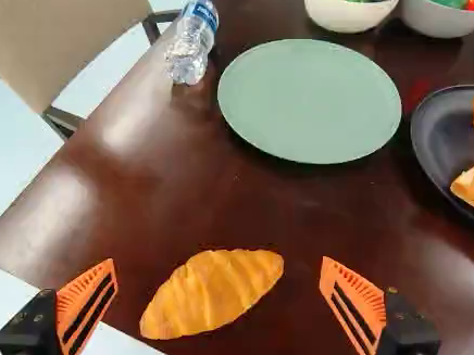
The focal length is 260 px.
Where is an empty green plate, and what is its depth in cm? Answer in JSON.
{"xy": [309, 102], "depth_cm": 38.4}
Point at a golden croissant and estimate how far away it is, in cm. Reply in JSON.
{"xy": [212, 293], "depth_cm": 22.2}
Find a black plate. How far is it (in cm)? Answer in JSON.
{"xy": [436, 143], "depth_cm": 33.8}
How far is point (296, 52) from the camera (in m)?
0.43
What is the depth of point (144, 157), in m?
0.35
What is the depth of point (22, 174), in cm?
119.3
